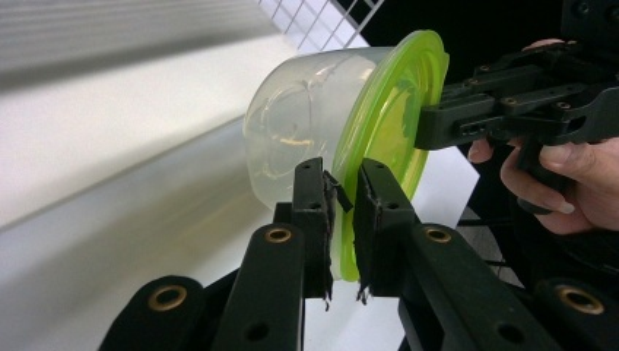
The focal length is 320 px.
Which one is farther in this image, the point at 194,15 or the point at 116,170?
the point at 194,15

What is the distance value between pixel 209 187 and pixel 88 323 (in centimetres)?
11.7

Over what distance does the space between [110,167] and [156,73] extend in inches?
3.76

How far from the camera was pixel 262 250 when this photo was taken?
2.53 inches

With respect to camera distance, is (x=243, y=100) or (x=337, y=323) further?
(x=243, y=100)

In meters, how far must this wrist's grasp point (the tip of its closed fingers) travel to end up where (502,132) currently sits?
0.110

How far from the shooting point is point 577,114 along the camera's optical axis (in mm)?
149

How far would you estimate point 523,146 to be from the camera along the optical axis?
0.661 ft

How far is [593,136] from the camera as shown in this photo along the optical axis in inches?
6.31

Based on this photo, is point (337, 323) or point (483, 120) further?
point (337, 323)

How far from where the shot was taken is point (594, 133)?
0.522 ft

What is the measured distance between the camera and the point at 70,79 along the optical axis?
0.737ft

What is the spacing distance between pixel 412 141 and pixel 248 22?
10.84 inches

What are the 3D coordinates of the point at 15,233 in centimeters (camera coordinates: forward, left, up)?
(18.2, 17.0, -3.3)

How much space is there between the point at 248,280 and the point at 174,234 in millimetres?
192

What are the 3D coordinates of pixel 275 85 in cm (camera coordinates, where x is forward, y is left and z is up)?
(15.9, 1.7, 4.5)

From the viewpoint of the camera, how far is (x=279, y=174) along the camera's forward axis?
0.155 m

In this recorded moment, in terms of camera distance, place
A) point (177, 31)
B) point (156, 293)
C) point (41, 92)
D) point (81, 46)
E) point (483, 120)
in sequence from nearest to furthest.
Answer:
point (156, 293) → point (483, 120) → point (41, 92) → point (81, 46) → point (177, 31)

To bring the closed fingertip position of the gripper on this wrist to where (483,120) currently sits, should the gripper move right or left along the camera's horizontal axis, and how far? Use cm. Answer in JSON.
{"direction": "right", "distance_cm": 8.0}

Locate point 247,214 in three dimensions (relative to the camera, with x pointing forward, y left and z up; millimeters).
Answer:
(265, 52, -32)

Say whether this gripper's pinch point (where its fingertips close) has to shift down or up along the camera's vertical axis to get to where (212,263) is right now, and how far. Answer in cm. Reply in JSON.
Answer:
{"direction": "down", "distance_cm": 5.7}

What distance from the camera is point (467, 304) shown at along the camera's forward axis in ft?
0.156

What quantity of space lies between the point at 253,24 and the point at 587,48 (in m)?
0.308

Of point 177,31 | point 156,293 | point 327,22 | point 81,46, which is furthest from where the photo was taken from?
point 327,22

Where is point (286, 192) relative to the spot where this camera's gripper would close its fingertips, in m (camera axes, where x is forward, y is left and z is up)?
(0.040, 0.021, 0.000)

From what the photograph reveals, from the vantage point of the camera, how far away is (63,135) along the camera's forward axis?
206 millimetres

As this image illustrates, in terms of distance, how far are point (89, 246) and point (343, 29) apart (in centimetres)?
44.9
